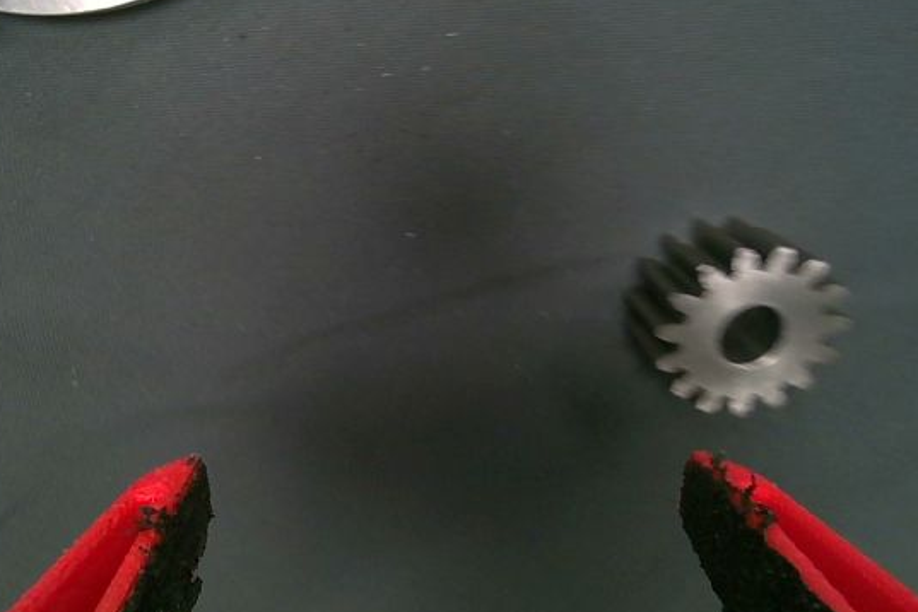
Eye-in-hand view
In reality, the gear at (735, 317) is 4.6 cm wide.
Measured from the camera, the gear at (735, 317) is 15.2 cm away.
